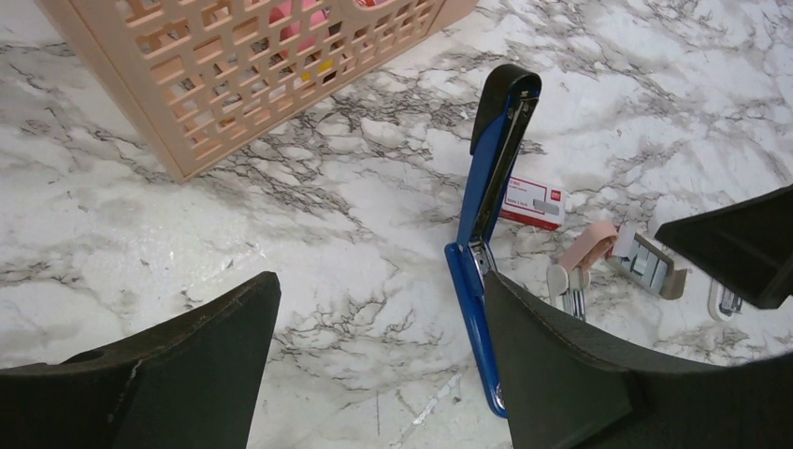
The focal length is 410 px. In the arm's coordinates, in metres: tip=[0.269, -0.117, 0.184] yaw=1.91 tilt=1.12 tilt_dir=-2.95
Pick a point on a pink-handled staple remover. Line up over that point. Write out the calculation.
Pink-handled staple remover: at (569, 271)
Spot straight below the gripper: (320, 302)
Gap right in the image: about 0.208 m
Gap up in the image: about 0.027 m
Image right, in the arm's axes = (cos(yaw), sin(yaw)) = (cos(1.91), sin(1.91)) = (-0.333, 0.943)
Image up, in the arm's axes = (-sin(yaw), cos(yaw)) = (-0.943, -0.333)
Move = gap right * image right + gap up * image up = 0.208 * (-0.333, 0.943) + 0.027 * (-0.943, -0.333) = (-0.095, 0.187) m
Target = tip + move = (0.269, -0.117) + (-0.095, 0.187) = (0.174, 0.070) m
Distance to move = sqrt((-0.095)^2 + 0.187^2) = 0.210 m
Lined up before the move (within 0.02 m)? 0.210 >= 0.02, so no
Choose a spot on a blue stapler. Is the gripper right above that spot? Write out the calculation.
Blue stapler: at (511, 93)
Spot straight below the gripper: (320, 302)
Gap right in the image: about 0.085 m
Gap up in the image: about 0.112 m
Image right, in the arm's axes = (cos(yaw), sin(yaw)) = (cos(1.91), sin(1.91)) = (-0.333, 0.943)
Image up, in the arm's axes = (-sin(yaw), cos(yaw)) = (-0.943, -0.333)
Move = gap right * image right + gap up * image up = 0.085 * (-0.333, 0.943) + 0.112 * (-0.943, -0.333) = (-0.134, 0.043) m
Target = tip + move = (0.269, -0.117) + (-0.134, 0.043) = (0.135, -0.074) m
Distance to move = sqrt((-0.134)^2 + 0.043^2) = 0.141 m
Lined up (within 0.02 m)? 0.141 >= 0.02, so no
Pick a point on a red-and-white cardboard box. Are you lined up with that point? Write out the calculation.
Red-and-white cardboard box: at (532, 206)
Spot straight below the gripper: (320, 302)
Gap right in the image: about 0.182 m
Gap up in the image: about 0.086 m
Image right, in the arm's axes = (cos(yaw), sin(yaw)) = (cos(1.91), sin(1.91)) = (-0.333, 0.943)
Image up, in the arm's axes = (-sin(yaw), cos(yaw)) = (-0.943, -0.333)
Move = gap right * image right + gap up * image up = 0.182 * (-0.333, 0.943) + 0.086 * (-0.943, -0.333) = (-0.142, 0.143) m
Target = tip + move = (0.269, -0.117) + (-0.142, 0.143) = (0.127, 0.026) m
Distance to move = sqrt((-0.142)^2 + 0.143^2) = 0.202 m
Lined up (within 0.02 m)? 0.202 >= 0.02, so no
